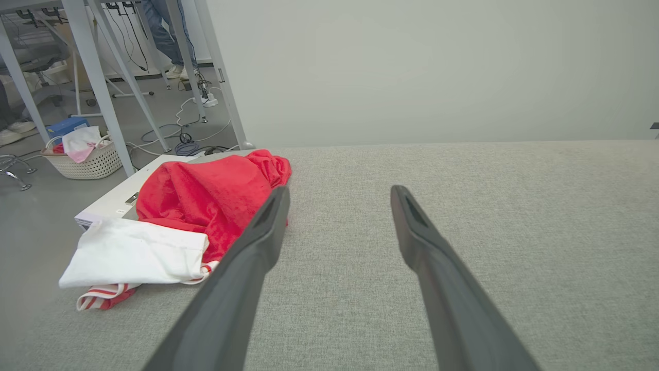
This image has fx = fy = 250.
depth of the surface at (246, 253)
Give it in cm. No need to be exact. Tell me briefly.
Somewhere near 7 centimeters.
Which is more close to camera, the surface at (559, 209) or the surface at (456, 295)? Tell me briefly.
The surface at (456, 295) is the nearer one.
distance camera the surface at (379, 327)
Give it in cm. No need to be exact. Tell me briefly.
I'd say 21 centimeters.
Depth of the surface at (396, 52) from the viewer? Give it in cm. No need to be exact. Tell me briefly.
Maybe 58 centimeters.
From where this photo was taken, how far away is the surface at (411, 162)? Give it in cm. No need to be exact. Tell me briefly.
Around 40 centimeters.
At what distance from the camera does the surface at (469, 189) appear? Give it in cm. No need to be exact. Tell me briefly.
Somewhere near 33 centimeters.
